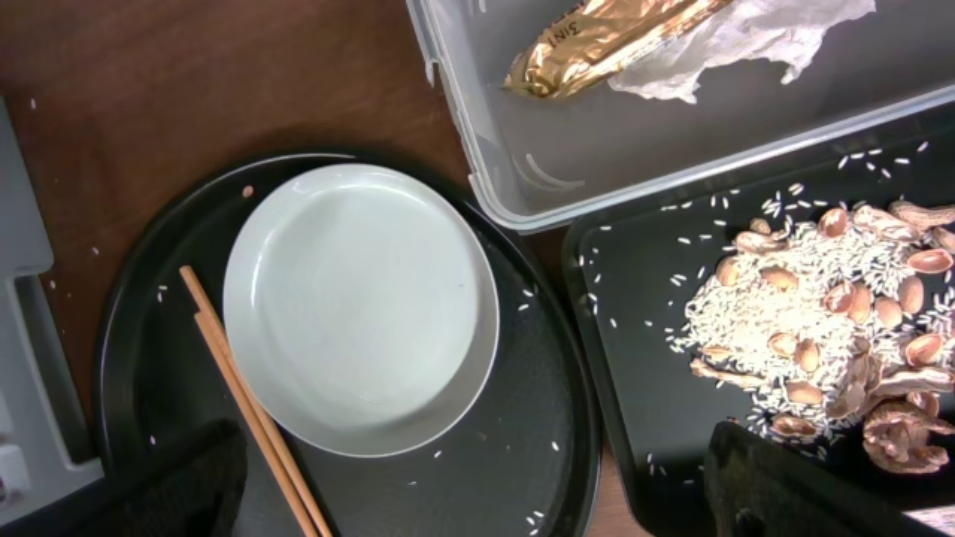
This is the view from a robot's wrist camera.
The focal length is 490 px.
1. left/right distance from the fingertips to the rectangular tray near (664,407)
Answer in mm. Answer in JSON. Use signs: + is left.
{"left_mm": -114}
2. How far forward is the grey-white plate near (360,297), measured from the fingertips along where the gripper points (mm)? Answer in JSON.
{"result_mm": 212}
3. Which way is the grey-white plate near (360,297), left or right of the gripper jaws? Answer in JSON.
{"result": "left"}
